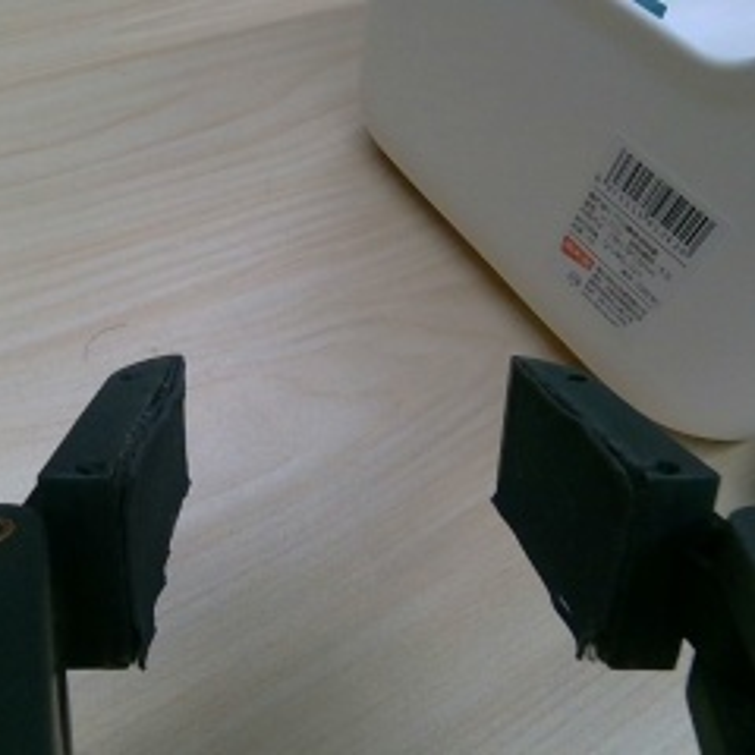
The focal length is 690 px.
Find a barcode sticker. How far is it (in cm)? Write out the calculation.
Pixel: (640, 234)
Opposite edges: (582, 201), (678, 282)
Span in pixels = sqrt((678 - 582)**2 + (282 - 201)**2) = 126 px
True span ~ 2.7 cm
Depth = focal length * true span / span in pixels = 690 * 2.7 / 126 = 14.8 cm
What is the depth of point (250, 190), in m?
0.218
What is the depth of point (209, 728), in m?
0.131
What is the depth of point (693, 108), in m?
0.121
